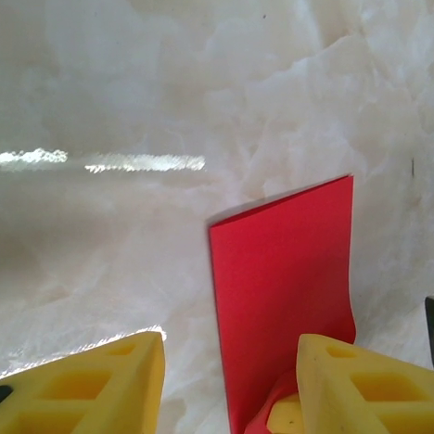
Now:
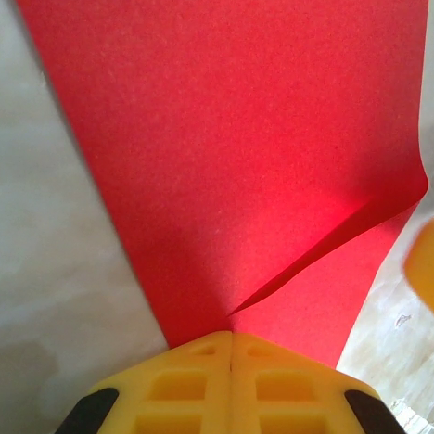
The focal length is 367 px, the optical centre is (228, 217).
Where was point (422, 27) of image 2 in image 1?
[346, 255]
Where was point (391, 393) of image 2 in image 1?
out of view
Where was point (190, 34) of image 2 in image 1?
[252, 280]
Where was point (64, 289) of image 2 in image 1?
[195, 376]
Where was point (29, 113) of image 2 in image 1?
[201, 312]
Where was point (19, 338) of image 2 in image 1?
[176, 396]
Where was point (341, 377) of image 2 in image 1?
on the gripper
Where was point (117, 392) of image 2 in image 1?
on the gripper
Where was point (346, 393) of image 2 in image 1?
on the gripper
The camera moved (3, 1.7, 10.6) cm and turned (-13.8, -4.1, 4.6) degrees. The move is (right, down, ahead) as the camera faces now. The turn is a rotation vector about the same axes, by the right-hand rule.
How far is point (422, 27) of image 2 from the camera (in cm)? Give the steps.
In image 1: (346, 255)
Lens distortion: small
Corrected for the turn = (346, 255) rotated by (13.8, 4.1, -4.6) degrees = (376, 155)
Shift in y = 155 - 27 = 128 px
Pixels from centre = 155 - 217 = -62 px
Depth = (focal length * move down - pixels from centre * move ahead) / shift = (367 * 1.7 - (-62) * 10.6) / 128 = (623.9 - (-657.2)) / 128 = 1281.1 / 128 = 10.0 cm
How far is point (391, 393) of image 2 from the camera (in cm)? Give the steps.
In image 1: out of view, so can't triangulate
Depth ~ 19.1 cm
